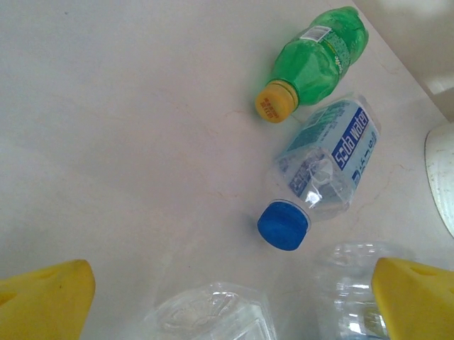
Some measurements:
- Which way, left or right, should the green bottle located at (311, 64) be pushed, as seen from the camera, to bring it to the middle of the picture?
- Left.
- If pixel rows were numbered from the bottom of the photo upward, which of the green bottle located at (311, 64) or the blue cap located at (282, 224) would sit on a higher-numbered row?
- The green bottle.
